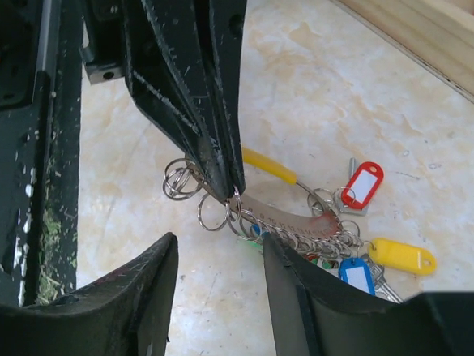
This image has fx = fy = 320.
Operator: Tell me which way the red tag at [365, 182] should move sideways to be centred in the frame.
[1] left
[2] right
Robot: [1]
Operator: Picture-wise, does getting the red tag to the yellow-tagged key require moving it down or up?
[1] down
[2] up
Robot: [1]
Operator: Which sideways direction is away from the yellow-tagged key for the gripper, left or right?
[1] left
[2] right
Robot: [1]
